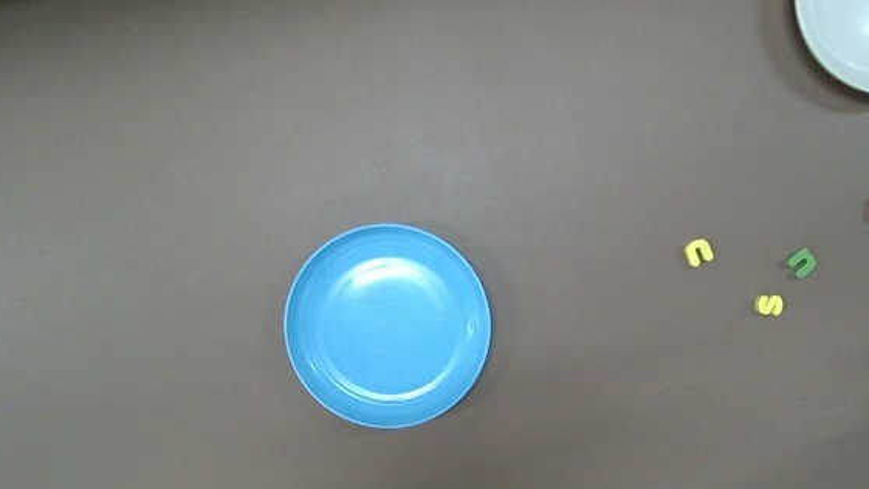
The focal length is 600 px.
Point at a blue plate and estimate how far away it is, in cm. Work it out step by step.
Location: (386, 311)
Opposite edges: (296, 371), (479, 280)
Span in the image = √((479 - 296)² + (371 - 280)²) = 204 px
Actual span ≈ 19.8 cm
Distance from the camera = focal length × actual span / span in the image = 600 × 19.8 / 204 = 58.2 cm
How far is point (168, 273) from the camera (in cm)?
59.3
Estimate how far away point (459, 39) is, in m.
0.579
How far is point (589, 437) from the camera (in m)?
0.610
